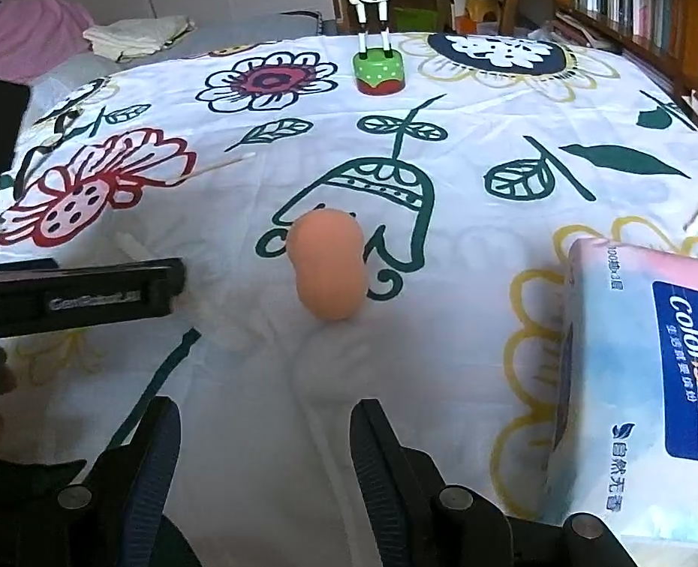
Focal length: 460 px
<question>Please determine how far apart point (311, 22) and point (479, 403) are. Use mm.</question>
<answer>2243 mm.</answer>
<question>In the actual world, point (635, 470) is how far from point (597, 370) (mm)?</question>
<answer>38 mm.</answer>
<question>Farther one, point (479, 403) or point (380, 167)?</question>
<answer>Point (380, 167).</answer>
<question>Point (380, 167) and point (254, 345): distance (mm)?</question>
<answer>154 mm.</answer>
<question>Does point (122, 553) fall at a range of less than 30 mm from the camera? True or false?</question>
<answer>False.</answer>
